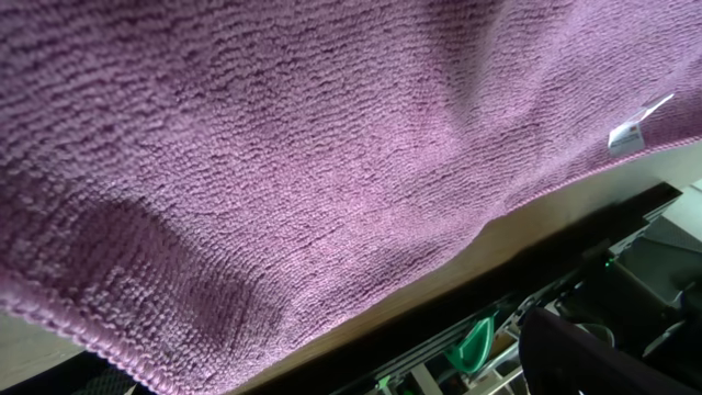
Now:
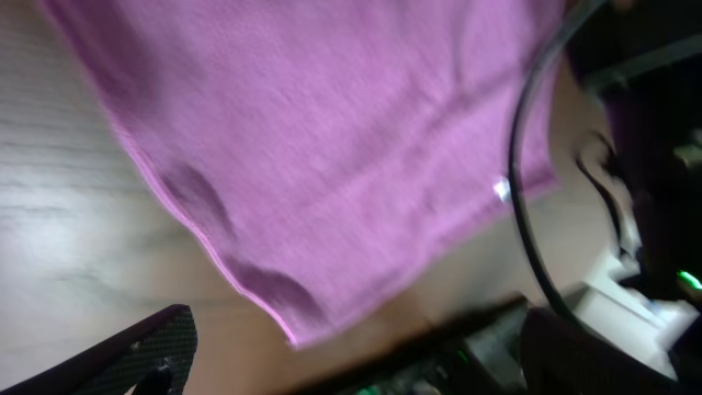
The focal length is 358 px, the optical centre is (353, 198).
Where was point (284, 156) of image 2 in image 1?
out of view
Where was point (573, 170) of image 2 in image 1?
out of view
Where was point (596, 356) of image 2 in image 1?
on the gripper
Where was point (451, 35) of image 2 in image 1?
out of view
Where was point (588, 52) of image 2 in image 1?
moved
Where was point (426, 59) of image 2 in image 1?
out of view
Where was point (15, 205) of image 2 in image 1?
out of view
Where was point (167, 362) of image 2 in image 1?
on the gripper
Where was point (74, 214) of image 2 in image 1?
out of view
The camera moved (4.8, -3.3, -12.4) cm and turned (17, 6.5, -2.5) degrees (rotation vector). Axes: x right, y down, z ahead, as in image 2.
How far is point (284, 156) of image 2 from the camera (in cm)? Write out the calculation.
In image 1: out of view, so can't triangulate
Depth ~ 19.1 cm
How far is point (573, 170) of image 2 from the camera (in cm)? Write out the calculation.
In image 1: out of view, so can't triangulate
Depth ~ 42.3 cm
